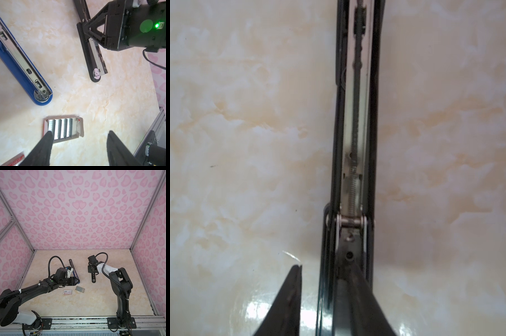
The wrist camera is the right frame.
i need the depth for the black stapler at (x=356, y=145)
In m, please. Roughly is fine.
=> 0.10m
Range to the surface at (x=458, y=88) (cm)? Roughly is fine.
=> 13cm
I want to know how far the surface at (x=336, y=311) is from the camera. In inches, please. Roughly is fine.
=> 4in
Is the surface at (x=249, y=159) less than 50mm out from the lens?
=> no
